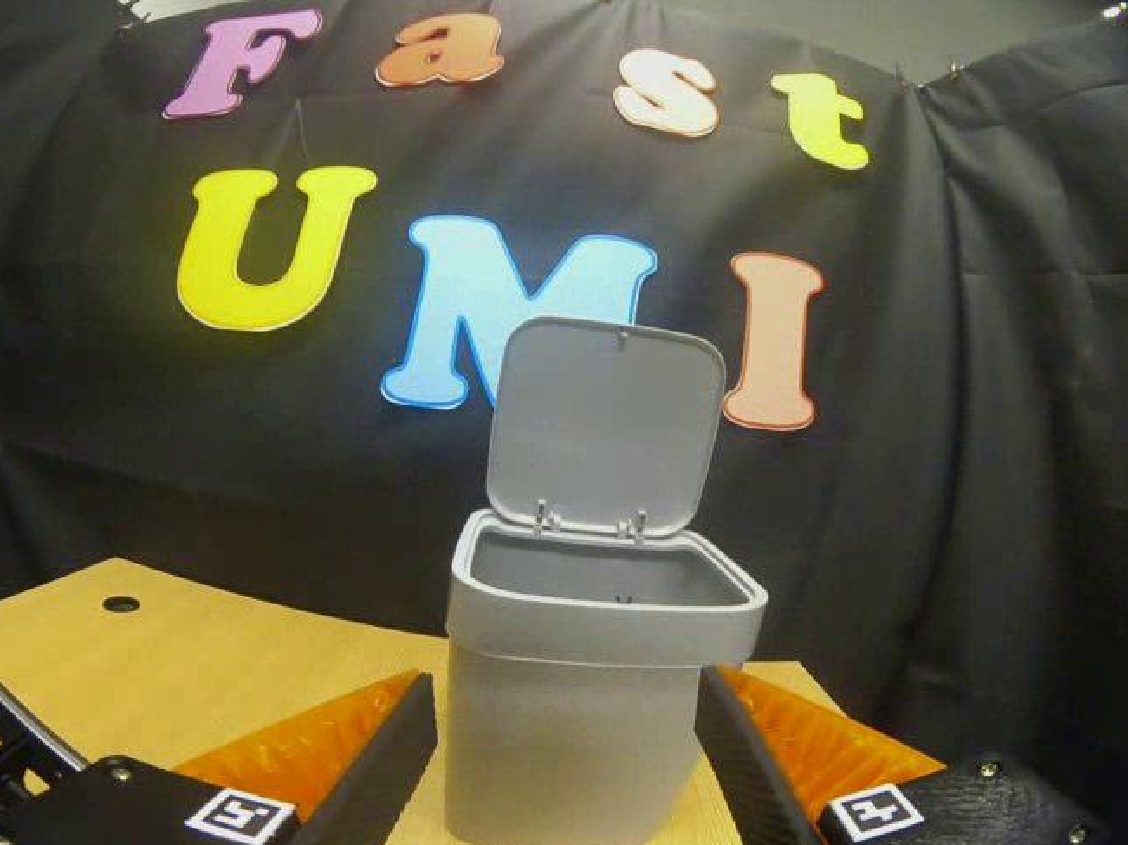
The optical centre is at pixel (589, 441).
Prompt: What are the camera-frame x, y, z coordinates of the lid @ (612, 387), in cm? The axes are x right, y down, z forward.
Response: (3.3, -5.1, 46.1)

